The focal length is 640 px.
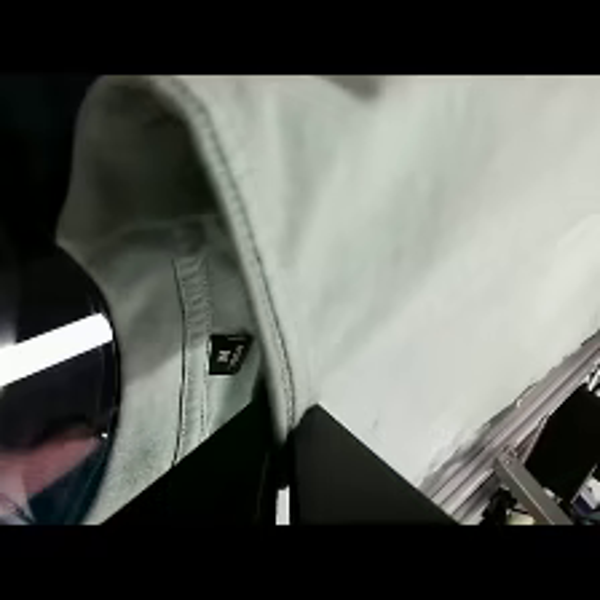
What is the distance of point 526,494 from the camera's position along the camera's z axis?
0.672 meters

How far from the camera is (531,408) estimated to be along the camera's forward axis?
0.777 metres

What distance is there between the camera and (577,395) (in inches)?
32.42

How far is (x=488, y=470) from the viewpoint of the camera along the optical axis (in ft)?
2.317

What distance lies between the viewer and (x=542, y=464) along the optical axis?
2.779ft

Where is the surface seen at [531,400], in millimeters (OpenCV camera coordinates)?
(307, 110, 785)

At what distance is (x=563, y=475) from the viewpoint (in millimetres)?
824

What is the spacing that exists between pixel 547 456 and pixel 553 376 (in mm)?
106

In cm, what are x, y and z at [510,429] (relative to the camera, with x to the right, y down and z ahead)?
(26.6, 13.8, 74.2)

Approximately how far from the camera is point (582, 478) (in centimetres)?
80.4

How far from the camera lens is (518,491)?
679 millimetres

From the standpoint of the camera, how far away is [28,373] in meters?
0.215

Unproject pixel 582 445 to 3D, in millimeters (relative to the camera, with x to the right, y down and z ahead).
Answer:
(376, 168, 799)
